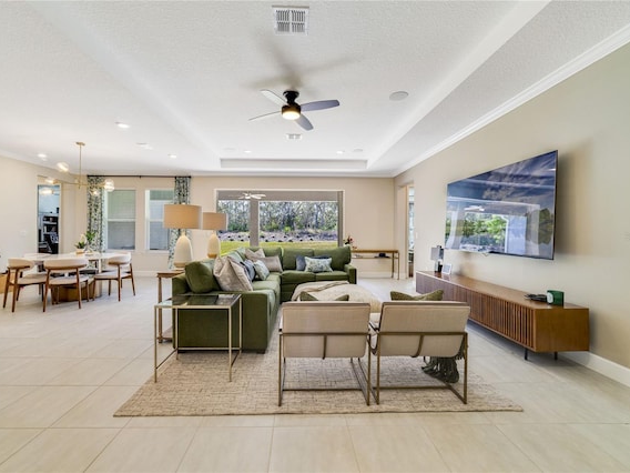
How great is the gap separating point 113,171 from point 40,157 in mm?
1529

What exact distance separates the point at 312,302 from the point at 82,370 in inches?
88.2

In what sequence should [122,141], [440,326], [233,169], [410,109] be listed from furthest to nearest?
[233,169], [122,141], [410,109], [440,326]

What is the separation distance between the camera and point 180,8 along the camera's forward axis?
2.20 meters

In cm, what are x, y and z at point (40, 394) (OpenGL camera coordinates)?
(-209, -120, -215)

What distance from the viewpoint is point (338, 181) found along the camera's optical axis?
785 centimetres

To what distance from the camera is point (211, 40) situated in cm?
259

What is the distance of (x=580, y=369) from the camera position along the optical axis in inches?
105

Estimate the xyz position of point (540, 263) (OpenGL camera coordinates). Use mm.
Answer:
(2424, -294, -3156)

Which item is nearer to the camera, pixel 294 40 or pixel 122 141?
pixel 294 40

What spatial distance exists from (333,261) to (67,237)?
278 inches

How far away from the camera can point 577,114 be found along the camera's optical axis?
108 inches

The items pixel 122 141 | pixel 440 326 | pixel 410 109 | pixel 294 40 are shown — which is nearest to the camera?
pixel 440 326

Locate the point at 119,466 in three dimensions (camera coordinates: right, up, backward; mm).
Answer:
(-1043, -1225, -1513)

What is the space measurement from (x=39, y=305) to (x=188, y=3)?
17.0ft

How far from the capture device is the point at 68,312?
4283 mm

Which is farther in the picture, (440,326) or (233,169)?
(233,169)

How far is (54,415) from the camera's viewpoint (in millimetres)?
1904

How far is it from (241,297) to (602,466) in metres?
2.69

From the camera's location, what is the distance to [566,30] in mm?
2254

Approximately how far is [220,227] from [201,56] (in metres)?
2.67

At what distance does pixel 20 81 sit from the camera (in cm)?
299

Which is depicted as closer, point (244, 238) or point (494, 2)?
point (494, 2)
